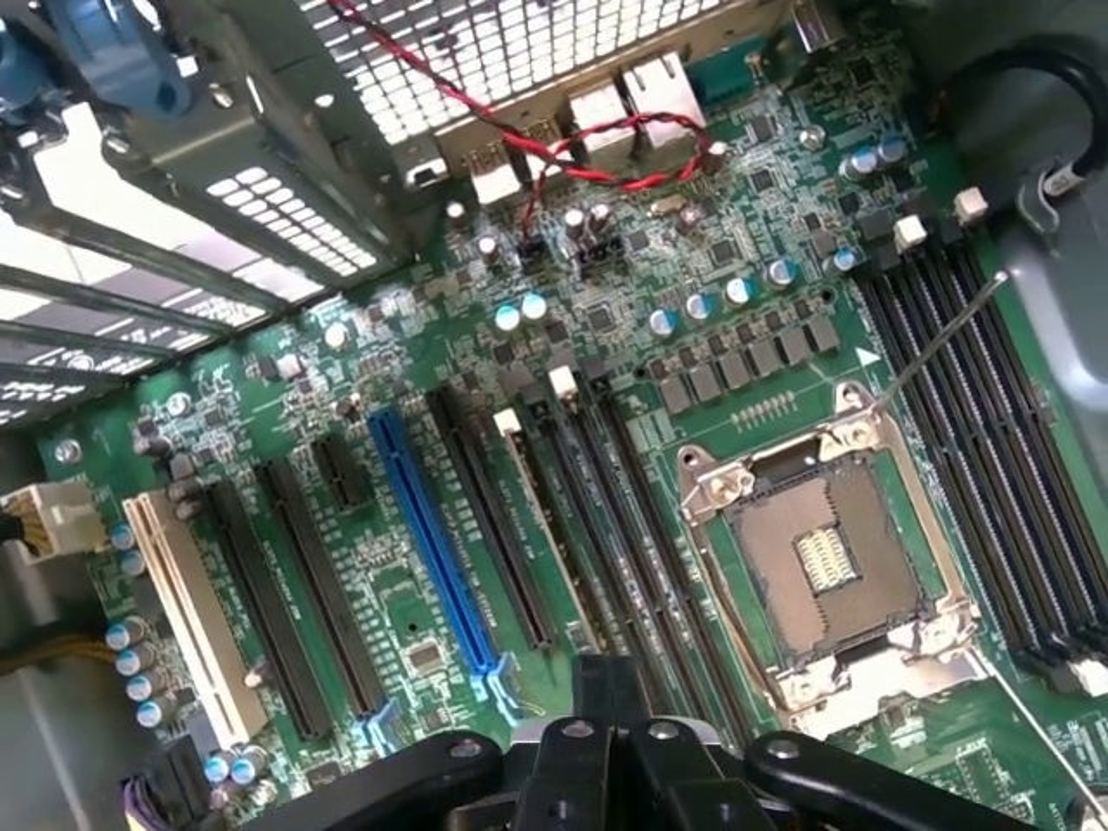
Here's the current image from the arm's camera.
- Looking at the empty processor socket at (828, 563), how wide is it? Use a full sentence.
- For the empty processor socket at (828, 563), the width is 49 mm.
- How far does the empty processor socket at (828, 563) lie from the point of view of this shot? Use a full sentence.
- Measured from the camera, the empty processor socket at (828, 563) is 223 mm away.
